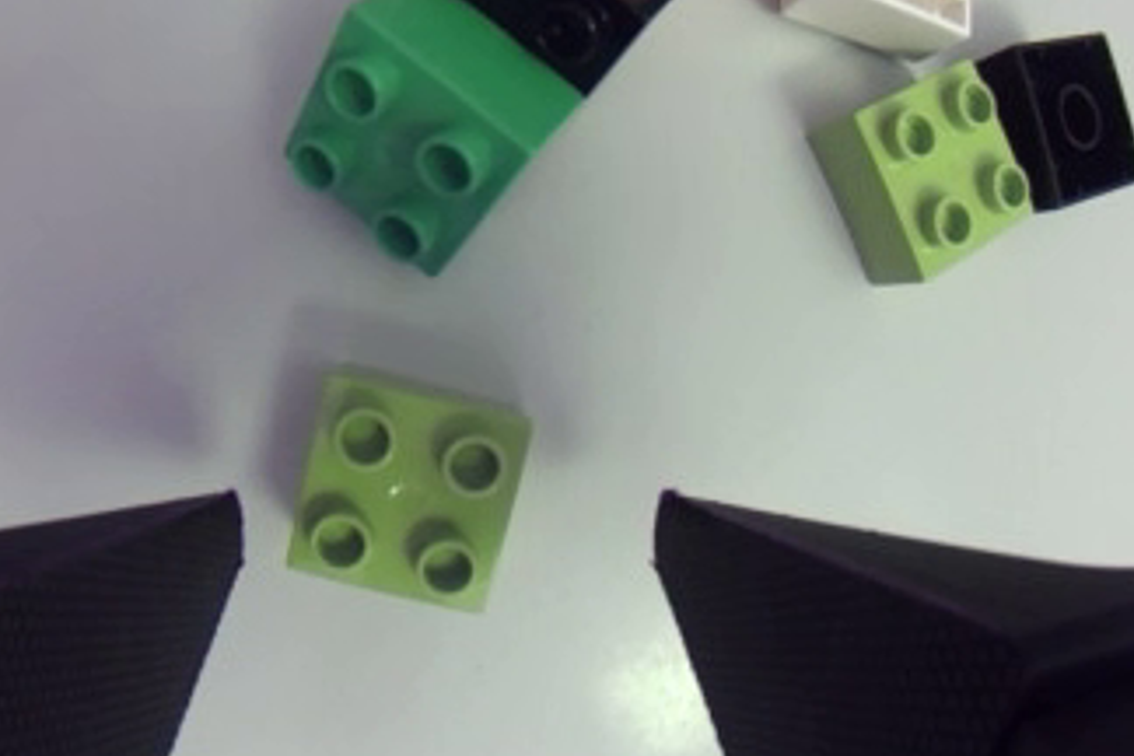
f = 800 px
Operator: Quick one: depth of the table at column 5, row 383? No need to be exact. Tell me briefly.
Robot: The camera is 132 millimetres from the table.
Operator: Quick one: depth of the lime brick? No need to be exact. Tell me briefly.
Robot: The camera is 116 millimetres from the lime brick.
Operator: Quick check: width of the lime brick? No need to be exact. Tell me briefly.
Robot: My estimate is 31 millimetres.
